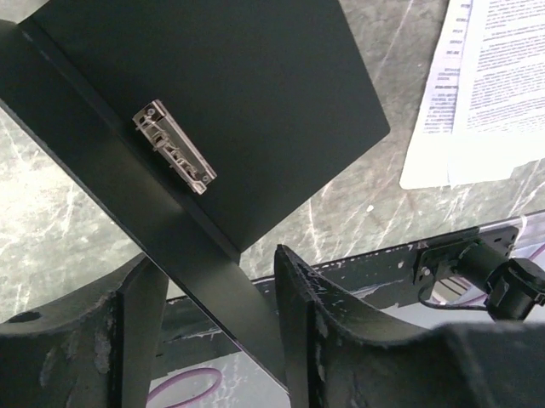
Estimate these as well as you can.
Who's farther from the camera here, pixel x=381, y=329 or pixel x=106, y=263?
pixel x=106, y=263
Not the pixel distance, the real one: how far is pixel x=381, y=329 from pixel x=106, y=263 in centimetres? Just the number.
37.9
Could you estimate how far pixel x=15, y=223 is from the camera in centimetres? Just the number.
32.9
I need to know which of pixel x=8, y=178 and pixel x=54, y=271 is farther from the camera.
pixel x=54, y=271
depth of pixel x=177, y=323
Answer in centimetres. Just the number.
45.8
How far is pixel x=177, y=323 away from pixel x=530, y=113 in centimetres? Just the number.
56.0
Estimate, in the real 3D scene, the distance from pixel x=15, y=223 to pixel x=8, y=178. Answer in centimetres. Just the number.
4.6
